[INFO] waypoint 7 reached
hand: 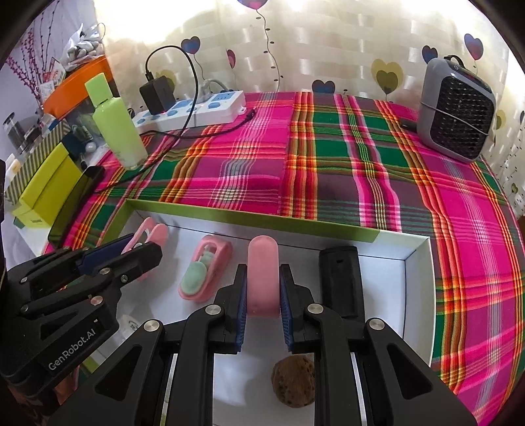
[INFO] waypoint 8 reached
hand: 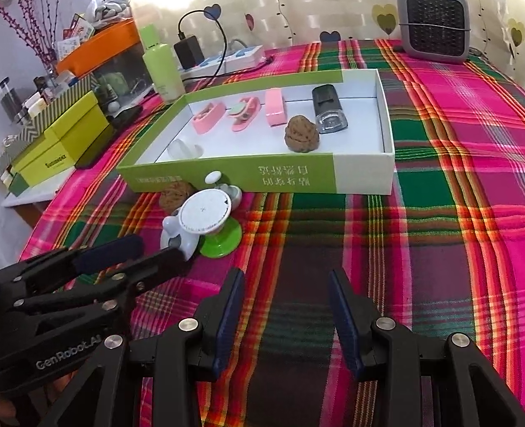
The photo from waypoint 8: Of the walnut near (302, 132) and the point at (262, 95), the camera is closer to the walnut near (302, 132).
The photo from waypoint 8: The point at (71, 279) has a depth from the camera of 14.5 cm.
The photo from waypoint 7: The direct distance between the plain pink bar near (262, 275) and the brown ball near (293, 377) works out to 5.8 cm.
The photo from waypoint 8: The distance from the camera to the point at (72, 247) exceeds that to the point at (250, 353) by 11.2 cm.
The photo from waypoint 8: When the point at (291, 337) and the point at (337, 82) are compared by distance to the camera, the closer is the point at (291, 337).
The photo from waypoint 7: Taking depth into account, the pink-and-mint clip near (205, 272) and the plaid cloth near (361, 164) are 17.5 cm apart.
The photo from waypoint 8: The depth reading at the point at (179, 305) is 15.0 cm.
